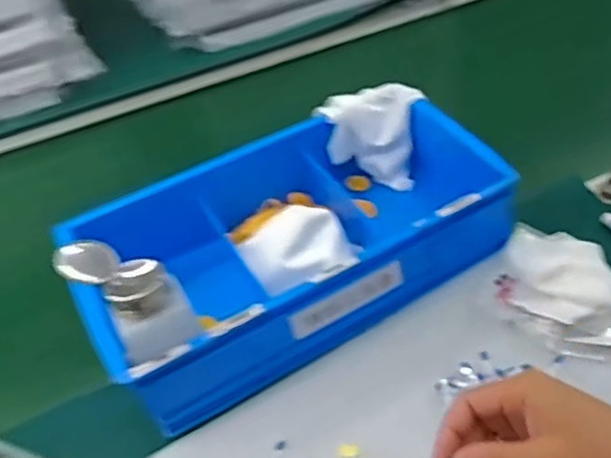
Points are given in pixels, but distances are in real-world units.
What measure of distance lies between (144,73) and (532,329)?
63.3 cm

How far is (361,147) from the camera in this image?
664mm

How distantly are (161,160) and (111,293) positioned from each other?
52.5 centimetres

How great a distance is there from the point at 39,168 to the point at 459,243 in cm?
60.1

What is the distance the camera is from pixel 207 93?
37.55 inches

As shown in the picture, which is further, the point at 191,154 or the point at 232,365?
the point at 191,154

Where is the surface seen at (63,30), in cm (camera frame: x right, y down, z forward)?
(-27.4, -23.0, 84.6)

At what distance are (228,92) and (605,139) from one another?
52.4 cm

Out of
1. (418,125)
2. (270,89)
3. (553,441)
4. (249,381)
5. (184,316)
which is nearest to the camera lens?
(553,441)

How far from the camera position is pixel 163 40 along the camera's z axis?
3.015 feet

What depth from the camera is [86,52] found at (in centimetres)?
85.4

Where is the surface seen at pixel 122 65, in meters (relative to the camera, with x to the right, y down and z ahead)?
(-0.227, -0.209, 0.916)

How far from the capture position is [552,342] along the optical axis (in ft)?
1.638

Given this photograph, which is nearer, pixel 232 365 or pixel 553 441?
pixel 553 441

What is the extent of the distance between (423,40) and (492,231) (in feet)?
1.168

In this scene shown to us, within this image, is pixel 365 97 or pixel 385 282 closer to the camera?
pixel 385 282

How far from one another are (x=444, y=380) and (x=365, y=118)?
280 mm

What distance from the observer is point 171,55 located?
918 mm

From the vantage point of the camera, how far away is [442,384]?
494mm

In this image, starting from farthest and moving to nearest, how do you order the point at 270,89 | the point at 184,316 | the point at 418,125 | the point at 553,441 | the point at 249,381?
1. the point at 270,89
2. the point at 418,125
3. the point at 249,381
4. the point at 184,316
5. the point at 553,441

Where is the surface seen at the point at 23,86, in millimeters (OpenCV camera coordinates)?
(-316, -161, 837)

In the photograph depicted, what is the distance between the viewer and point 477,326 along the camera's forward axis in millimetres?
523

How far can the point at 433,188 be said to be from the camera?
631 millimetres
